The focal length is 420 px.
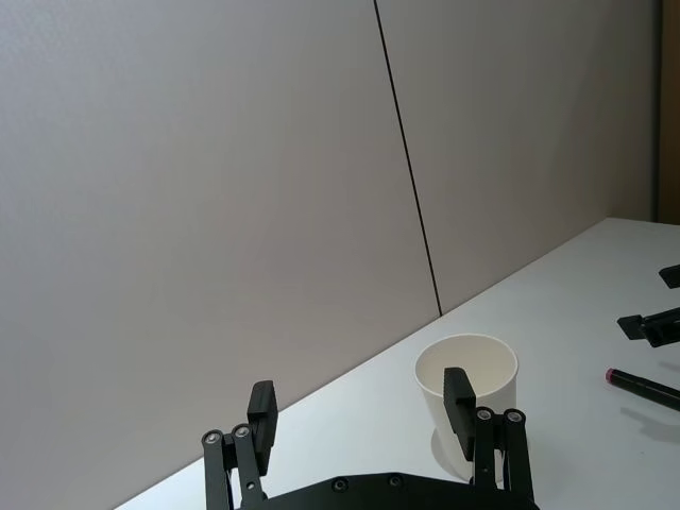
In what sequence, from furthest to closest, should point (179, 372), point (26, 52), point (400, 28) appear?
point (400, 28) → point (179, 372) → point (26, 52)

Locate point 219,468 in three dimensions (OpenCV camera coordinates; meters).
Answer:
(-0.043, 0.076, 0.145)

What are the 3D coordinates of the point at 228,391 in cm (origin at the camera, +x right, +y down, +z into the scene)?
(-13.3, 16.9, 49.3)

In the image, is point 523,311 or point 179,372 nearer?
point 179,372

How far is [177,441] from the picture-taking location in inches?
18.61

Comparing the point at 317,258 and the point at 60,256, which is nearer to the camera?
the point at 60,256

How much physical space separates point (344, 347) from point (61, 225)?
35.4cm

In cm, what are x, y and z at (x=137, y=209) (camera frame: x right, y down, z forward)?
(-19.9, -3.8, 40.6)

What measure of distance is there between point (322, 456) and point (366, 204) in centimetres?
29.6

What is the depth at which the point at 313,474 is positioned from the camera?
42.5cm

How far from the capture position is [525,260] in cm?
71.0

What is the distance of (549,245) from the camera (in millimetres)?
732

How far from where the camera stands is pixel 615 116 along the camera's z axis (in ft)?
2.383

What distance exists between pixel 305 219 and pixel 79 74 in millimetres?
258

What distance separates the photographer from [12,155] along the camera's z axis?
35.0cm

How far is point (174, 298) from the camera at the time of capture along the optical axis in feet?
1.445

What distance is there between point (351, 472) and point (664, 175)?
2.496 ft

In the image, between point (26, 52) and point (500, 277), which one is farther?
point (500, 277)

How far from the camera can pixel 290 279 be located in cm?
50.3

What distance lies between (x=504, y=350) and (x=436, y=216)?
0.274m

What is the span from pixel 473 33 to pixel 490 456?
21.84 inches

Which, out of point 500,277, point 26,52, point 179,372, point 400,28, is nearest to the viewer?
point 26,52

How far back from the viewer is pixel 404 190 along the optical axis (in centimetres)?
55.7
